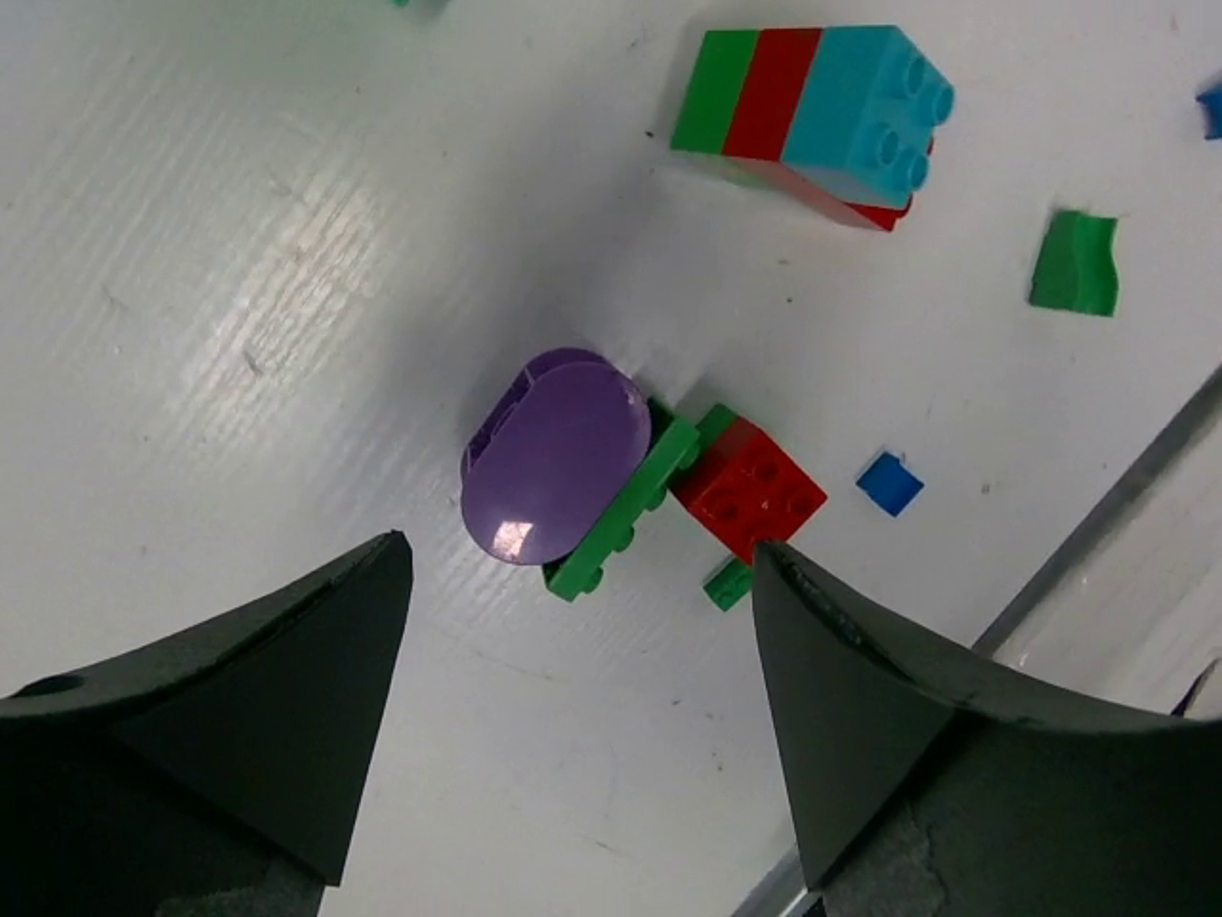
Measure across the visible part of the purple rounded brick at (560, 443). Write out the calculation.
Physical size ≈ 6.1 cm
Endpoints: (483, 547), (615, 371)
Size in the image = √((615 − 483)² + (547 − 371)²) = 220 px
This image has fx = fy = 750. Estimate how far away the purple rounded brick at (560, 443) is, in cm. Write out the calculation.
Depth = focal length × physical size / size in the image = 750 × 6.1 / 220 = 20.8 cm
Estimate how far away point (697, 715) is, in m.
0.281
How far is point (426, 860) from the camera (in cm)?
27.7
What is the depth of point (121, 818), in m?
0.064
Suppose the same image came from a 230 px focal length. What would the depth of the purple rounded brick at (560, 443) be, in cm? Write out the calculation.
Depth = focal length × physical size / size in the image = 230 × 6.1 / 220 = 6.4 cm
